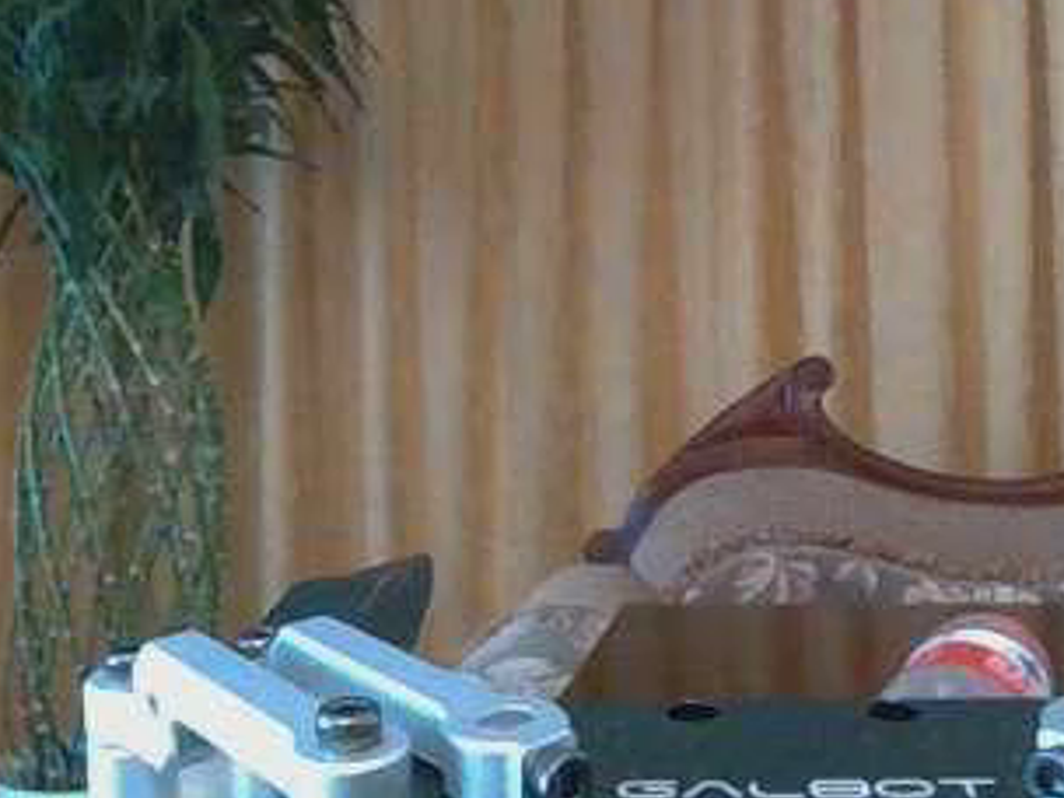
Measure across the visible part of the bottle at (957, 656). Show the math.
Physical size ≈ 5.8 cm
Endpoints: (908, 656), (1048, 656)
Size in the image = 1048 − 908 = 140 px
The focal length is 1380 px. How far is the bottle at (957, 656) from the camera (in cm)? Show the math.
Distance = focal length × physical size ÷ size in the image = 1380 × 5.8 ÷ 140 = 57.2 cm
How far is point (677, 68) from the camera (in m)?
2.61
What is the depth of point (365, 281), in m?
2.66
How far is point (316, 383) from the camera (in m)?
2.66
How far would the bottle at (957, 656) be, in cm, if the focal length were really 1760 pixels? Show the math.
Distance = focal length × physical size ÷ size in the image = 1760 × 5.8 ÷ 140 = 72.9 cm
